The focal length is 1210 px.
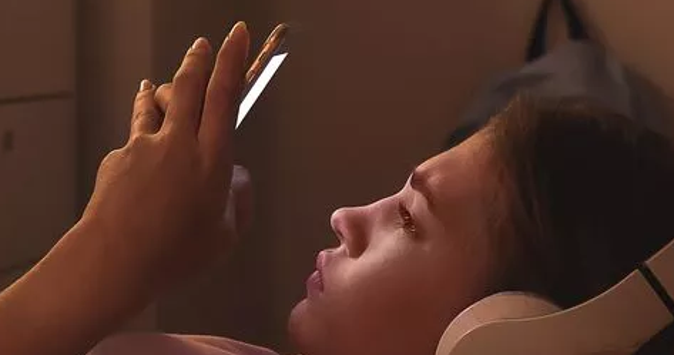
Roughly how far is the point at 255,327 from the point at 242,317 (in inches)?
1.7

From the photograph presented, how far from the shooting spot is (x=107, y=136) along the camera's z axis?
5.65ft

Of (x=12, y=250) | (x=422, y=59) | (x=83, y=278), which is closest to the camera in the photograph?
(x=83, y=278)

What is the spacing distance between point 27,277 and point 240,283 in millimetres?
1266

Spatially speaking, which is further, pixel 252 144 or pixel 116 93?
pixel 252 144

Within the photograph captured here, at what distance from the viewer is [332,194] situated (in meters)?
2.02

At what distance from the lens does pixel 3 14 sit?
1.49m

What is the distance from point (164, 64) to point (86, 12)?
0.14 m

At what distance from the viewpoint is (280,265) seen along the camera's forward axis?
2070 mm

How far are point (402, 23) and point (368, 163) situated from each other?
0.77 ft

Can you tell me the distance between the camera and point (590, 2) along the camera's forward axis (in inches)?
73.4

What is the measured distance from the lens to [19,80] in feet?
5.08

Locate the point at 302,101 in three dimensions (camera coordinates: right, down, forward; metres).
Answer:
(-0.06, -0.13, 2.03)

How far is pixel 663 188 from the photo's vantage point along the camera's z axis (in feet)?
2.56

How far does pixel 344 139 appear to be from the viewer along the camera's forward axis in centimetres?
201

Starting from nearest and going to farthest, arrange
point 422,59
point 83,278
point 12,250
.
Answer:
point 83,278
point 12,250
point 422,59

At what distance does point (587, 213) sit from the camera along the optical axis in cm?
77

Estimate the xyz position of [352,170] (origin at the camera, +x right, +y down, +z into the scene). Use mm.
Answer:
(26, -12, 2011)

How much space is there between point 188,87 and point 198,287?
1103 mm

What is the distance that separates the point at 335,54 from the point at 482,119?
1.11ft

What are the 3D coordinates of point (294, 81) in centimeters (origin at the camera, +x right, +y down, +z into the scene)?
(-7, -16, 204)

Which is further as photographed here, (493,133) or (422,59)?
(422,59)

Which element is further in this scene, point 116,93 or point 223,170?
point 116,93
